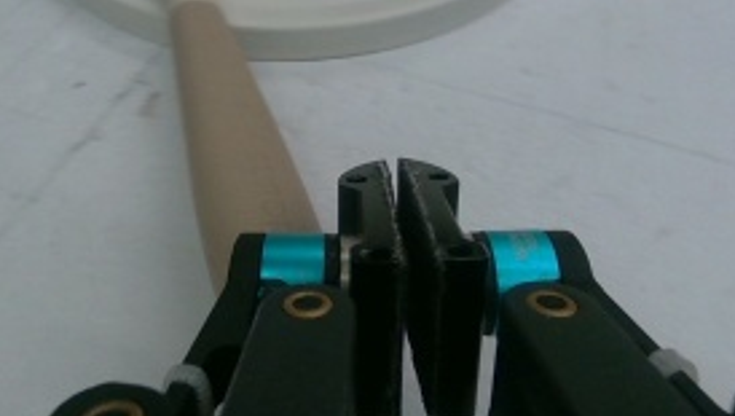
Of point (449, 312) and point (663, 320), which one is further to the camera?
point (663, 320)

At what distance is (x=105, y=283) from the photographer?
5.21 inches

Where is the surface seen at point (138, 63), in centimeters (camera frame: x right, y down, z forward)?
(-7.1, -4.5, 17.5)

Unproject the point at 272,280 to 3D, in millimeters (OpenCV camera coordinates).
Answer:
(-13, 10, 79)

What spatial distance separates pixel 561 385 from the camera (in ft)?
0.189

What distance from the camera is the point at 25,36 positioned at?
181mm

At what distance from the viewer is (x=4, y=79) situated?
16.9cm

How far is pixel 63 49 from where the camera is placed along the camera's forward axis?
0.177m

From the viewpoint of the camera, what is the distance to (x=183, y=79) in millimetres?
157

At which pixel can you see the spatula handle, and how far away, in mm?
(226, 122), 137 mm

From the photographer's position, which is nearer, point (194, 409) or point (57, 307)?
point (194, 409)

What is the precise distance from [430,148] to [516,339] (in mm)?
97

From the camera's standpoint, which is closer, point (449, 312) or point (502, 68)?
point (449, 312)

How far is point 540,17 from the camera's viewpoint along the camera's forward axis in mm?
193

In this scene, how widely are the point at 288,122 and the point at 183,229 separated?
4.3 cm

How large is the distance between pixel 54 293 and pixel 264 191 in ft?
0.189

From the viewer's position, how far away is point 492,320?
78 mm
